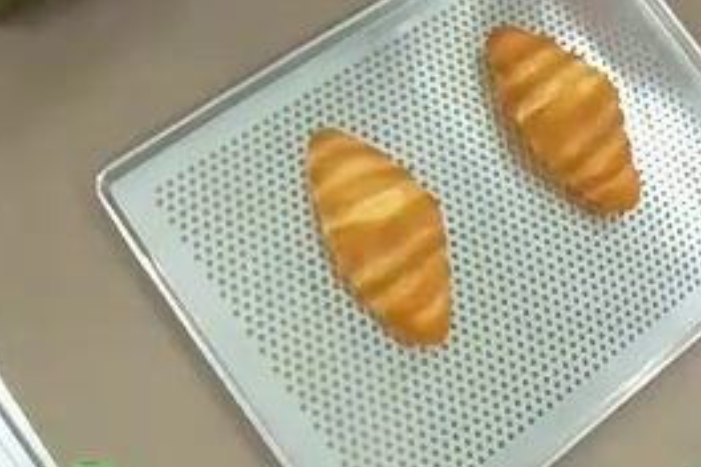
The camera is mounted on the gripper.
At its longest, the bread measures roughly 13.1 cm.
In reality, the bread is 7.2 cm wide.
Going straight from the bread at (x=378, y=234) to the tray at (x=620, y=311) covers 17.9 cm.
